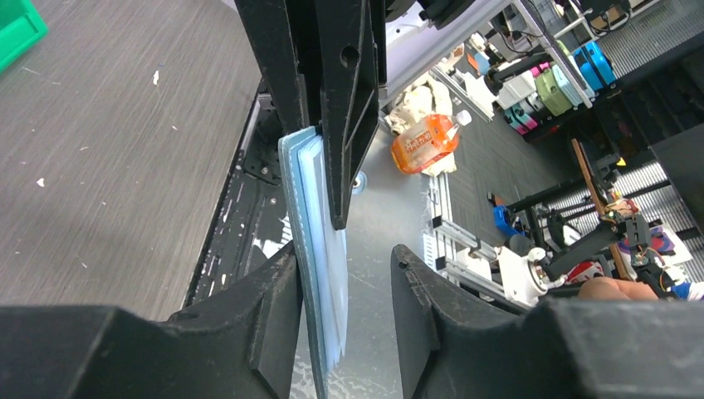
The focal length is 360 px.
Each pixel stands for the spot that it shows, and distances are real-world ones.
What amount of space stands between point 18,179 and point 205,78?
1.041 feet

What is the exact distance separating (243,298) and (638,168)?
173.90 inches

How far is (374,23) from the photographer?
0.19m

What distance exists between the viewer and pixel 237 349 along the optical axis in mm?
61

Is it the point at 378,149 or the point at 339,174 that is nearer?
the point at 339,174

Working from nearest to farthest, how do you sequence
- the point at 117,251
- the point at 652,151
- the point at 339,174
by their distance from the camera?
the point at 339,174 < the point at 117,251 < the point at 652,151

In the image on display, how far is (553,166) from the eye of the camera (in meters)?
5.28

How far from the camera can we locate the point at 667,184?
3217 mm

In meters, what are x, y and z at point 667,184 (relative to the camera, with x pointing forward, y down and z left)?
(3.218, -0.160, -2.860)

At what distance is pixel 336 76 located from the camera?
0.16 meters

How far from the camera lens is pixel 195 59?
0.62 meters

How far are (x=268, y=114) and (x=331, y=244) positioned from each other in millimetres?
534

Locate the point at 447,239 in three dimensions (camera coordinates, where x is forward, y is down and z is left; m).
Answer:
(0.916, 0.097, -0.246)

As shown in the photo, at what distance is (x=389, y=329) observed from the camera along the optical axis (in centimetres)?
65.5

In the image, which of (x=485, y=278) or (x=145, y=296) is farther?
(x=485, y=278)

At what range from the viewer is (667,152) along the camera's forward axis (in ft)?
10.84

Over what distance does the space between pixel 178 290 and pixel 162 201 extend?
0.12 m

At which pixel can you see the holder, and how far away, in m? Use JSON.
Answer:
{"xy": [324, 291], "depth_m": 0.133}
